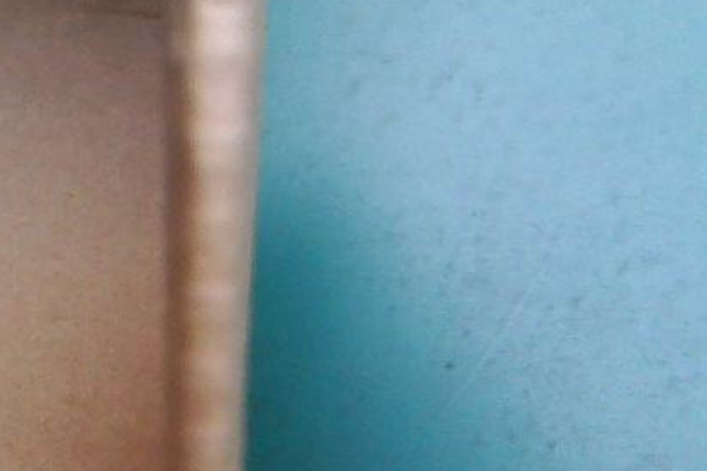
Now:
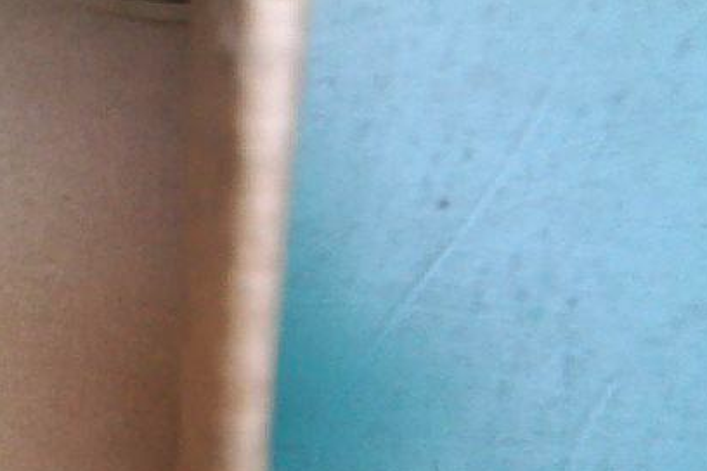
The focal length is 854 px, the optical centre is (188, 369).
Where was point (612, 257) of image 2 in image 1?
[582, 414]
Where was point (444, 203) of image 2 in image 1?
[453, 367]
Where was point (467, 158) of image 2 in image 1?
[469, 337]
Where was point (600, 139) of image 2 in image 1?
[568, 329]
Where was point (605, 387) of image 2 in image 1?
out of view
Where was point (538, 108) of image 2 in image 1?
[520, 306]
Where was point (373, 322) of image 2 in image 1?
[402, 450]
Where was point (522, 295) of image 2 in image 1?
[514, 438]
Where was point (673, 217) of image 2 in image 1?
[628, 388]
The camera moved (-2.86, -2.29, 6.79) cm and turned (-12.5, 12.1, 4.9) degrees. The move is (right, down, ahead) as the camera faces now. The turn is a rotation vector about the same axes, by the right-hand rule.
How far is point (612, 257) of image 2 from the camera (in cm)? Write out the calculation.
Match in image 1: (582, 414)
Lens distortion: small
With the camera's turn undone = (582, 414) rotated by (12.5, -12.1, -4.9) degrees = (378, 205)
Disparity in x = 378 - 612 = -234 px
Pixels from centre = 378 - 188 = 190 px
Depth = (focal length * move right - pixels from centre * move ahead) / disparity = (854 * (-2.86) - 190 * 6.79) / (-234) = (-2442.44 - 1290.1) / (-234) = -3732.54 / (-234) = 16.0 cm
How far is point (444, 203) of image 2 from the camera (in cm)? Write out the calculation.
Match in image 1: (453, 367)
Lens distortion: small
With the camera's turn undone = (453, 367) rotated by (12.5, -12.1, -4.9) degrees = (260, 166)
Disparity in x = 260 - 444 = -184 px
Pixels from centre = 260 - 188 = 72 px
Depth = (focal length * move right - pixels from centre * move ahead) / disparity = (854 * (-2.86) - 72 * 6.79) / (-184) = (-2442.44 - 488.88) / (-184) = -2931.32 / (-184) = 15.9 cm
